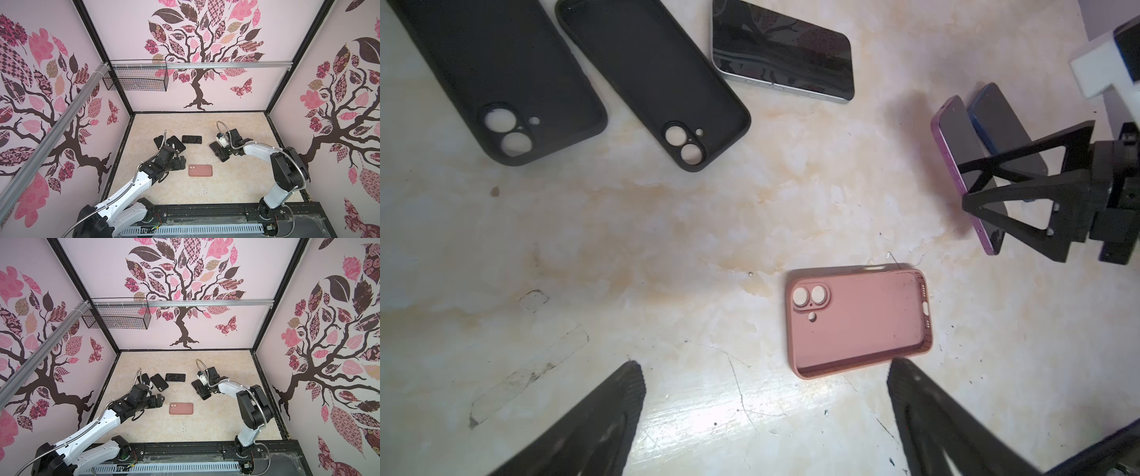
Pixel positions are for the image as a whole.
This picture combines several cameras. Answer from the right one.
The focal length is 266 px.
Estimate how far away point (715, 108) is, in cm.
22.2
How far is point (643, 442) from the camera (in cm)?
17.6
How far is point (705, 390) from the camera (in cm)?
19.2
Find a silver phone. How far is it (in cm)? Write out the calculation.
Position in the image: (783, 50)
Edge pixels: (711, 34), (853, 64)
Apparent span = √((853 - 711)² + (64 - 34)²) = 145 px
Real span ≈ 14.4 cm
Depth = focal length × real span / apparent span = 266 × 14.4 / 145 = 26.4 cm
